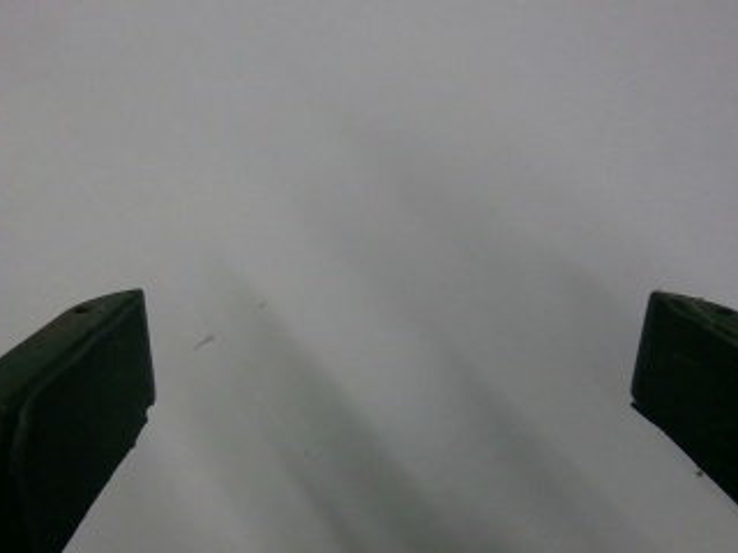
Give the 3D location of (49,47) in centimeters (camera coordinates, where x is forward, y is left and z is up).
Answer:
(18.3, 12.1, 8.7)

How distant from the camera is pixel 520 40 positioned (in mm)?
176

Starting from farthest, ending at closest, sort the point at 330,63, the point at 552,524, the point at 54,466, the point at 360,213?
the point at 330,63, the point at 360,213, the point at 552,524, the point at 54,466

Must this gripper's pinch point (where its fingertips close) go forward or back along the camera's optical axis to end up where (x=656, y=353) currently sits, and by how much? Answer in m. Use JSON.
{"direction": "back", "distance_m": 0.025}

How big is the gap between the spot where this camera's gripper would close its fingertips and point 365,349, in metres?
0.030

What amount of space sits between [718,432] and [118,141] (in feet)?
0.585

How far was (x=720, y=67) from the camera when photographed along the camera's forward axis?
0.557ft

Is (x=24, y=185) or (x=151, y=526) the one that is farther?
(x=24, y=185)

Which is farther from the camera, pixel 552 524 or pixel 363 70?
pixel 363 70

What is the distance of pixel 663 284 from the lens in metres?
0.143

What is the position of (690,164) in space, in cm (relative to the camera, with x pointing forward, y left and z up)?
(15.7, -9.9, 3.4)

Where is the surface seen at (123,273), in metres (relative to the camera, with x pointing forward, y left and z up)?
(0.149, 0.075, 0.001)

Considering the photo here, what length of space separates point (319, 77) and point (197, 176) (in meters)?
0.055

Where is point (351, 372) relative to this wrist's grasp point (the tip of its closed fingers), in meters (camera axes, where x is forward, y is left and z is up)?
(0.025, 0.009, -0.020)

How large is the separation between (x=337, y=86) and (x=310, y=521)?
13.5cm

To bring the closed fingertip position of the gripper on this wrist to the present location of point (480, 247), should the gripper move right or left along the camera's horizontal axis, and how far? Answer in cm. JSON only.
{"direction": "right", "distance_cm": 2.8}

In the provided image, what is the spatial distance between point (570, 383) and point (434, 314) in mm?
40

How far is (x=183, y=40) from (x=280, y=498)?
0.529 feet

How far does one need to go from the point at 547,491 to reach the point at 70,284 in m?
0.146

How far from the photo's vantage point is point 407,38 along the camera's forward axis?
17.8cm

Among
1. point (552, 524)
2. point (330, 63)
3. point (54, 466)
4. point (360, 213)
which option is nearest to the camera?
point (54, 466)

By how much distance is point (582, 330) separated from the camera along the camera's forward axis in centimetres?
13.9

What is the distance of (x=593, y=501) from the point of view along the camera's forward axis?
0.409 feet

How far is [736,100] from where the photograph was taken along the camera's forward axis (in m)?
0.165

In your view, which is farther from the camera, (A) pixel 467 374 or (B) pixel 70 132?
(B) pixel 70 132

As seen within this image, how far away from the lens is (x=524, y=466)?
0.128 m

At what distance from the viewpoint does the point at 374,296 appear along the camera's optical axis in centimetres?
14.5
